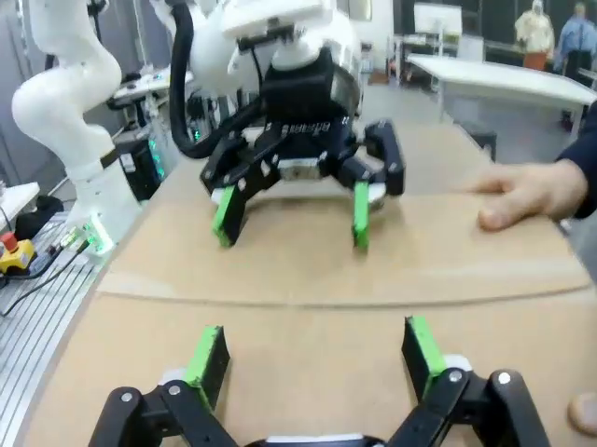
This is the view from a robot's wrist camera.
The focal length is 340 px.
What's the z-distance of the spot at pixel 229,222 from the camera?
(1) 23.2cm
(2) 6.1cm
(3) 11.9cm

(1) 23.2cm

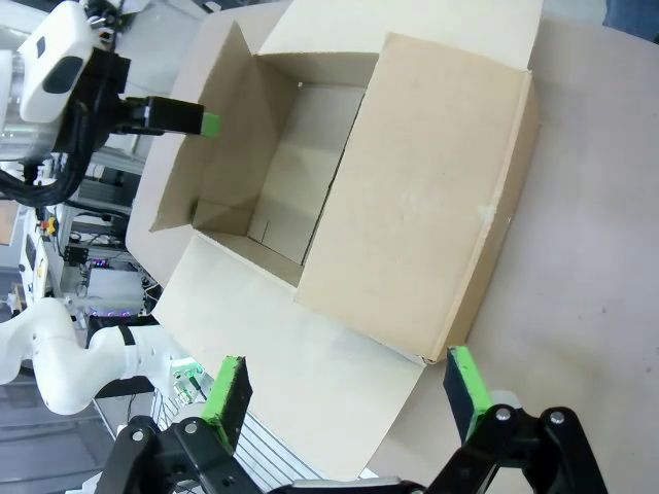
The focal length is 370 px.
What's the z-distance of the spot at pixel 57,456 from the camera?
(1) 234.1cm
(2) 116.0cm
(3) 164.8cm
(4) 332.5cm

(1) 234.1cm

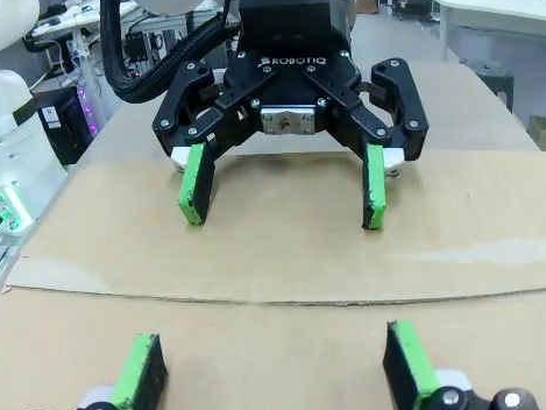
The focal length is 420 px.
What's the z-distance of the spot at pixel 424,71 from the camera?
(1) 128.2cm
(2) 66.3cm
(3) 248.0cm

(2) 66.3cm

